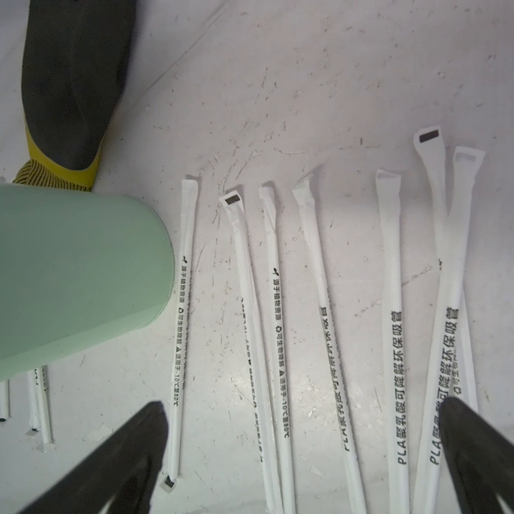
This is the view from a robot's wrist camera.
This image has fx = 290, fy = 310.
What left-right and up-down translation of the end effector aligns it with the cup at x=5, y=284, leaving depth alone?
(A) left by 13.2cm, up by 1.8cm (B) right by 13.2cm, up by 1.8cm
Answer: A
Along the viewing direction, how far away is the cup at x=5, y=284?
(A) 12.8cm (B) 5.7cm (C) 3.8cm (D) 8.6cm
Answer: A
